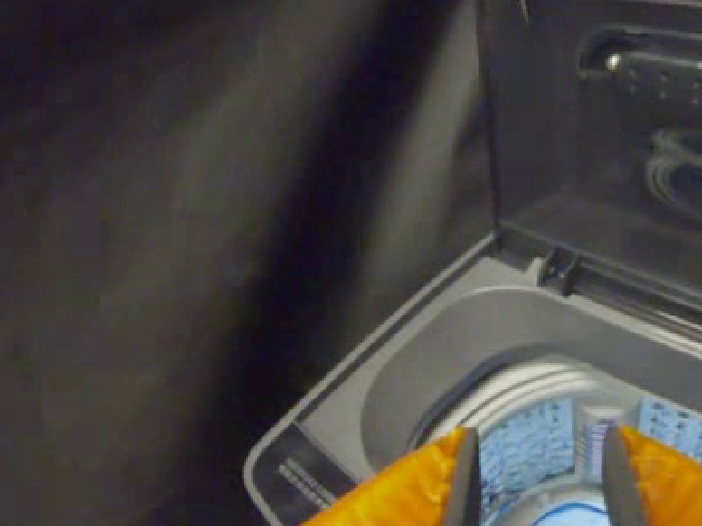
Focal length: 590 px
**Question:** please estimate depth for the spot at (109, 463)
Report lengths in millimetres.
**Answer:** roughly 442 mm

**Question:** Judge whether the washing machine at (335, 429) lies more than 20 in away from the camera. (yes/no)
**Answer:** no

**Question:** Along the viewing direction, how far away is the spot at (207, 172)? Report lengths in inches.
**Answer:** roughly 16.7 in

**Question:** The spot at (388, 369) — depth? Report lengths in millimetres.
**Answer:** roughly 344 mm

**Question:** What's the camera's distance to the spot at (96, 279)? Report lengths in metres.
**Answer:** roughly 0.414 m

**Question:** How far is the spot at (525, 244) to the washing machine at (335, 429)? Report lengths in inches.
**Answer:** roughly 7.6 in

